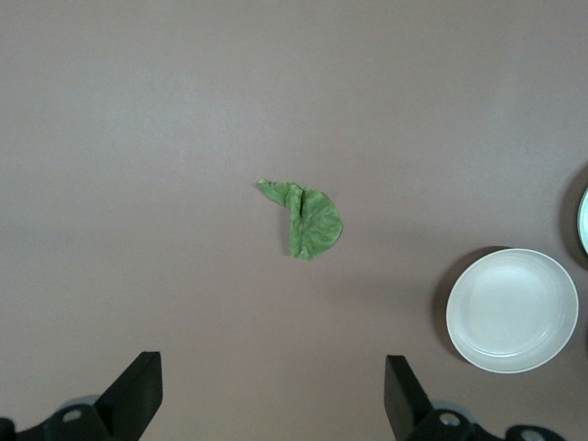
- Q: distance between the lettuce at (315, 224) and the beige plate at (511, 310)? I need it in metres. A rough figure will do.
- 0.34 m.
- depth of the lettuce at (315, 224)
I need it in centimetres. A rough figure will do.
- 58 cm.
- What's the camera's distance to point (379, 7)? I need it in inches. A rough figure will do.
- 22 in.
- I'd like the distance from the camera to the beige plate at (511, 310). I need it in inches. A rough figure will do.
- 23 in.
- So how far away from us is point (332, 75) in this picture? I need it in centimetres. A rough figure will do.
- 56 cm.
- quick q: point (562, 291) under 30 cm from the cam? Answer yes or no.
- No.
